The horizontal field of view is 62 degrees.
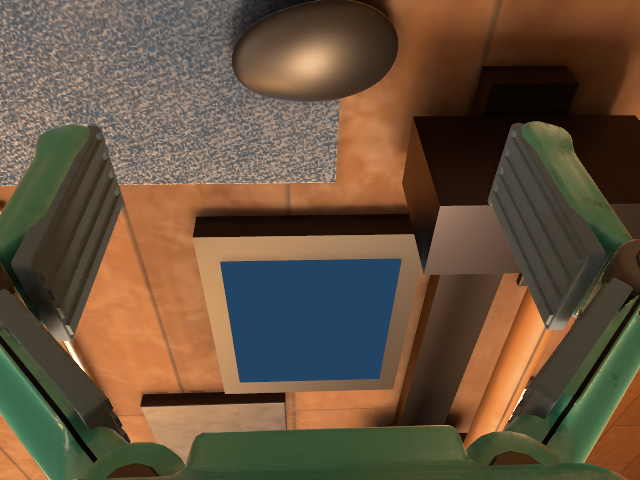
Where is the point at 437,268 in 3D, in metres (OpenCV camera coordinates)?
(0.076, 0.018, 0.346)

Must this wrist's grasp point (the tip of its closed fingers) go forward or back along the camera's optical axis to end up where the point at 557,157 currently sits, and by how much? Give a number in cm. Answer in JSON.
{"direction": "back", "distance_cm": 1.8}

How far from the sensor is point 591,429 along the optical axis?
82 millimetres

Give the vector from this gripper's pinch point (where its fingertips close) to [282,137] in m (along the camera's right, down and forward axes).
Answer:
(-0.026, -0.058, 0.270)

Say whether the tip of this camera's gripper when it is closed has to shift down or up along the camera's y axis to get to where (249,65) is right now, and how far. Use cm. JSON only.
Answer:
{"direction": "up", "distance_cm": 9.0}

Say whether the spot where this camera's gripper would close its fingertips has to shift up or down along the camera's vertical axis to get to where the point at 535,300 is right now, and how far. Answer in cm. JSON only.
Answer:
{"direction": "down", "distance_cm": 3.3}

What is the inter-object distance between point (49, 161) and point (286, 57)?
0.787 feet

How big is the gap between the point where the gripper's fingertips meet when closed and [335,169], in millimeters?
297

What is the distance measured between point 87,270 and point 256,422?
631mm

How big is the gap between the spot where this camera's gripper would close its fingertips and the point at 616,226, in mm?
70

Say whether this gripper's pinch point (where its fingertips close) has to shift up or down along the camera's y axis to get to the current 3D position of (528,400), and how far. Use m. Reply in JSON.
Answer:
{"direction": "down", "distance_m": 0.044}

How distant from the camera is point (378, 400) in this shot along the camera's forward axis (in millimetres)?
711

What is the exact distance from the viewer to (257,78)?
34.2 cm

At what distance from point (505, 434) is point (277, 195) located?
0.392 m

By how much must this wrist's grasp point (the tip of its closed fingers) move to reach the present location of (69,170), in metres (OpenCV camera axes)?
(-0.050, 0.005, -0.023)

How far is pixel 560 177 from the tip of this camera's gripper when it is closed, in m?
0.058

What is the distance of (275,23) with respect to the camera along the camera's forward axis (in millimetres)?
320

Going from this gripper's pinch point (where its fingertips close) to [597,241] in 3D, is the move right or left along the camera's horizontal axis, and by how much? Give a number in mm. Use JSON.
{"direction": "right", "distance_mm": 55}

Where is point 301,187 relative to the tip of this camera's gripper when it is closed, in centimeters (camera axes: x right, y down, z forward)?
(-1.3, -2.5, 31.3)

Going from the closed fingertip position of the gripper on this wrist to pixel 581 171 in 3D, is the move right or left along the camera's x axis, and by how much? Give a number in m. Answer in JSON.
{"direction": "right", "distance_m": 0.059}
